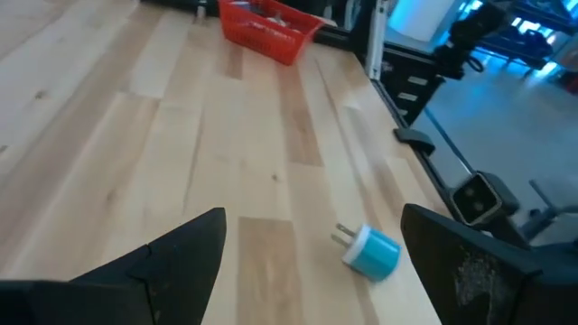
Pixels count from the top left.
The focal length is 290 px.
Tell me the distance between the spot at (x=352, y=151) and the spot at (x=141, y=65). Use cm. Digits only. 28
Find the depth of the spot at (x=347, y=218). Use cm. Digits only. 27
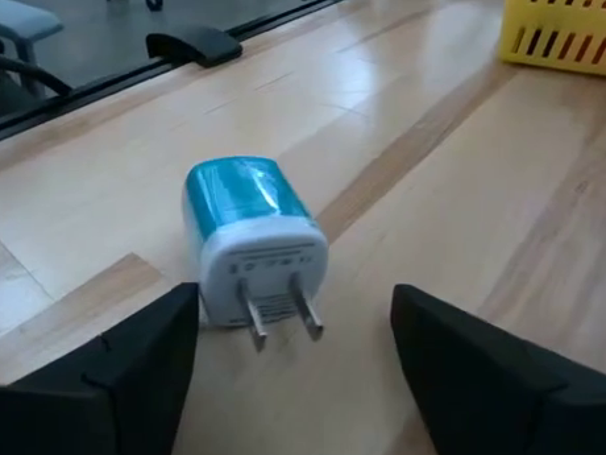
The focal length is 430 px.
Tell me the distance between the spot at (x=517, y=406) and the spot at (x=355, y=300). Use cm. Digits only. 5
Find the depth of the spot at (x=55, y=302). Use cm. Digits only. 11
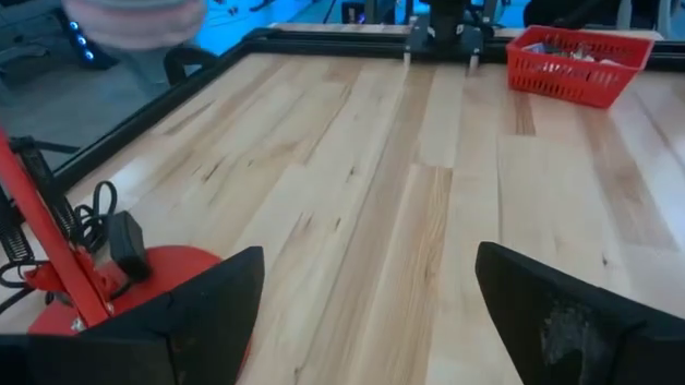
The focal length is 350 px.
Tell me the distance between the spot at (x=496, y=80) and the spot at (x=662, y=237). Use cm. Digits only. 32
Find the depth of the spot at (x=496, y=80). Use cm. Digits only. 53
